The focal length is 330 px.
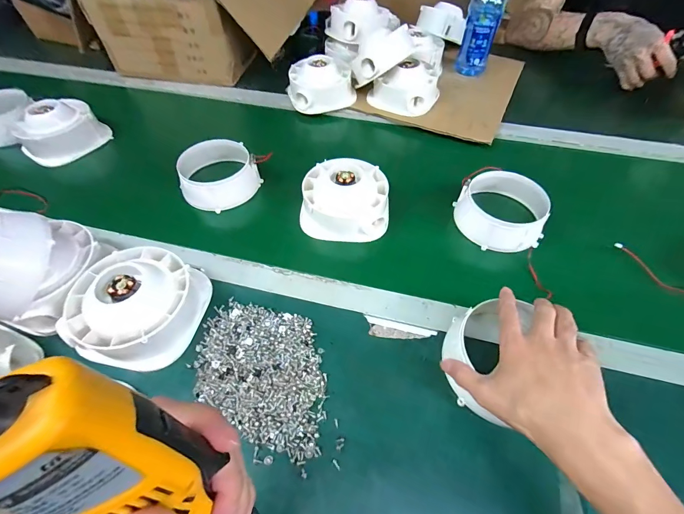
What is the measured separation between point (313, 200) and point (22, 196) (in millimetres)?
383

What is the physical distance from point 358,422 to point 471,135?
0.550 m

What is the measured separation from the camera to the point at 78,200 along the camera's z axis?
2.189ft

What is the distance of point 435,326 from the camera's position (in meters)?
0.396

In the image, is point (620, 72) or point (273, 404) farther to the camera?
point (620, 72)

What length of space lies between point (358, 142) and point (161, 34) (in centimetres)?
45.5

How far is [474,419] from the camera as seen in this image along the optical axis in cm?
33.3

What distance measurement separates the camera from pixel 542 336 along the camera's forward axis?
29.8 cm

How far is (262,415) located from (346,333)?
12.5cm

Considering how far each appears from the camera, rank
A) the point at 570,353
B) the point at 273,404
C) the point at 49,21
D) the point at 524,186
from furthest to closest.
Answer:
the point at 49,21 → the point at 524,186 → the point at 273,404 → the point at 570,353

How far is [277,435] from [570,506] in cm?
27.2

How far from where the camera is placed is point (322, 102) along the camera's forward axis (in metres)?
0.672

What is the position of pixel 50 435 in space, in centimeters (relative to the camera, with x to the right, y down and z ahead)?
(-7.5, 4.6, 8.4)

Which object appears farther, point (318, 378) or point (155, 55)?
point (155, 55)

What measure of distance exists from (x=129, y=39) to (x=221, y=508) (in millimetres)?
860

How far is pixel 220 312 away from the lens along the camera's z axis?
0.407 meters

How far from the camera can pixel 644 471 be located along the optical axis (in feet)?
0.697

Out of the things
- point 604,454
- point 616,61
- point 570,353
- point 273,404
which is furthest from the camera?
point 616,61

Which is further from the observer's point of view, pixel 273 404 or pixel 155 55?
pixel 155 55

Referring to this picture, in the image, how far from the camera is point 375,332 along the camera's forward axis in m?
0.394

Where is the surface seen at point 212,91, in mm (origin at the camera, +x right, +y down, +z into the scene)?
(-280, -356, 707)

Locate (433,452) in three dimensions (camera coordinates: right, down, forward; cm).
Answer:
(8.9, 19.0, 31.9)

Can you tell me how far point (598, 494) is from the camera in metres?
0.211
